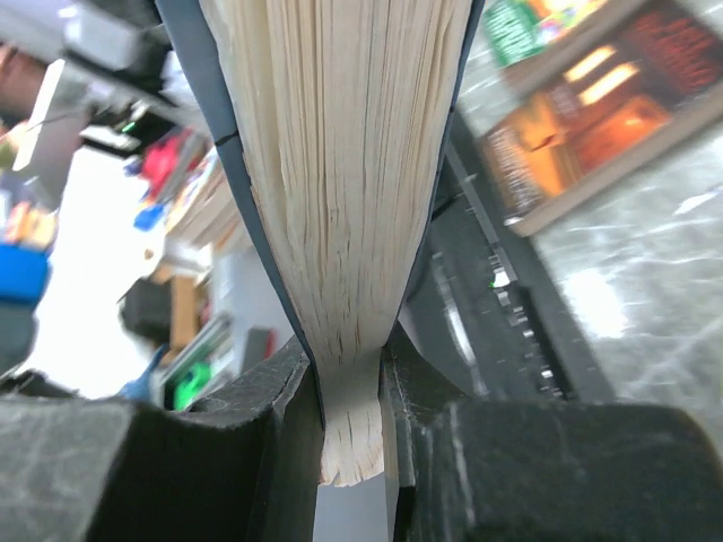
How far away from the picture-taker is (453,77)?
73 mm

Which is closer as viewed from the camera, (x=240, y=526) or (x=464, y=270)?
(x=240, y=526)

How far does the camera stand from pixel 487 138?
467mm

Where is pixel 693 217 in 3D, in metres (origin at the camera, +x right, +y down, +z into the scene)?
(0.235, -0.038, 0.320)

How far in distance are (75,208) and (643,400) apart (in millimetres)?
2934

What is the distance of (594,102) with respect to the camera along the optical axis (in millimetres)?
381

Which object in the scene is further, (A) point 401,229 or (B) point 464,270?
(B) point 464,270

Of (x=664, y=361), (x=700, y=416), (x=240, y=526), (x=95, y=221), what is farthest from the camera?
(x=95, y=221)

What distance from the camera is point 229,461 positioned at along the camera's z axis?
0.163 feet

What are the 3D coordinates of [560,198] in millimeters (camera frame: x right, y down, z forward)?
(163, -61, 378)

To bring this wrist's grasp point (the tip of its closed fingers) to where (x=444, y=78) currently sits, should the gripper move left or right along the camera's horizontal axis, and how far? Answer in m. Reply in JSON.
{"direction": "right", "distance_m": 0.017}

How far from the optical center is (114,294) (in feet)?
7.86

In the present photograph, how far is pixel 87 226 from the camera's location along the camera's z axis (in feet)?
8.26

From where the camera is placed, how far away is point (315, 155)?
0.235 ft

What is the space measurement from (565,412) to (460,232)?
455 mm

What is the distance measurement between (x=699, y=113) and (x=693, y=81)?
2.3 centimetres

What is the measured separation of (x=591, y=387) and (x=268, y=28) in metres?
0.36

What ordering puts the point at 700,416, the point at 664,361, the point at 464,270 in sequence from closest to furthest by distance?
the point at 700,416, the point at 664,361, the point at 464,270

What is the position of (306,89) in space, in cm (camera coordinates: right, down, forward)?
(-0.9, -2.7, 6.6)

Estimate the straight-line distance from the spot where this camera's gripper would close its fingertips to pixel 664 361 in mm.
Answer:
271

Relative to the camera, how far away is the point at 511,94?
0.48 m

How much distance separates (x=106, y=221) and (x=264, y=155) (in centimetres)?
299.2

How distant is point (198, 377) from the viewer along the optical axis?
835mm

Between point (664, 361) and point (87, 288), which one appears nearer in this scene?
point (664, 361)

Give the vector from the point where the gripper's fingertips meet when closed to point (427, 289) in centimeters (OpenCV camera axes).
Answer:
(6.8, 0.4, 33.7)

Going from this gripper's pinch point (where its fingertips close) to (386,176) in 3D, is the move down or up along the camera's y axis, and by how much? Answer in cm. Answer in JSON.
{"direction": "up", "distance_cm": 3.5}

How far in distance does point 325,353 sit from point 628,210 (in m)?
0.34
